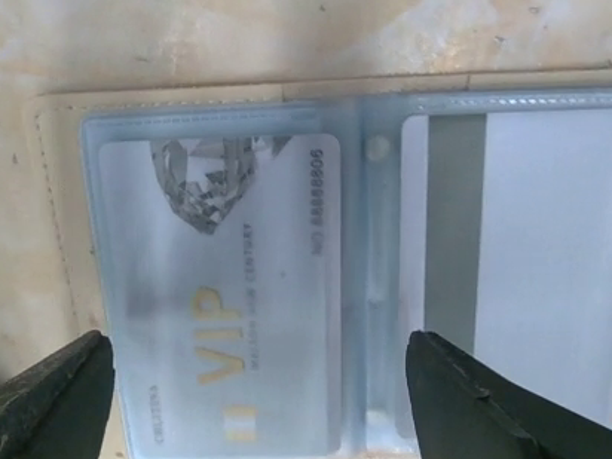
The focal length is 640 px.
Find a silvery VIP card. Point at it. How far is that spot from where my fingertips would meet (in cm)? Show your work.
Where the fingertips would meet: pixel (262, 342), depth ~ 14.9 cm
Silvery VIP card: pixel (220, 226), depth ~ 15.2 cm
Forward = object depth - fingertip depth = 15.2 - 14.9 = 0.3 cm
Right of the fingertips ~ -1.0 cm
Down from the fingertips ~ -2.7 cm
Distance = sqrt(forward**2 + right**2 + down**2) = sqrt(0.3**2 + (-1.0)**2 + (-2.7)**2) = 2.9 cm
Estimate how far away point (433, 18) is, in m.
0.14
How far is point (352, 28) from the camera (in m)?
0.14
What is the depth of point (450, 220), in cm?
15.2
